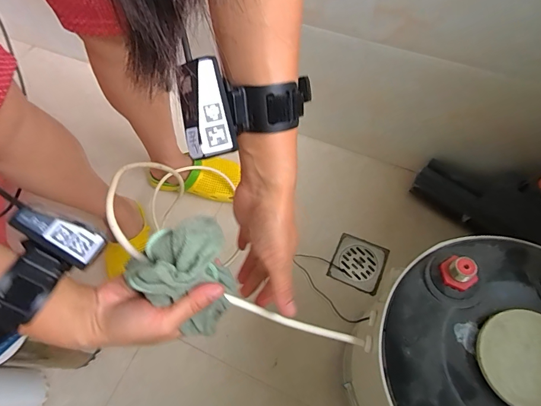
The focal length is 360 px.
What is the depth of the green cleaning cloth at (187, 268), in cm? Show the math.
Endpoints: (149, 237), (228, 308)
Actual span ≈ 8.9 cm
Span in pixels = √((228 - 149)² + (308 - 237)²) = 106 px
Depth = focal length · actual span / span in pixels = 360 · 8.9 / 106 = 30.2 cm
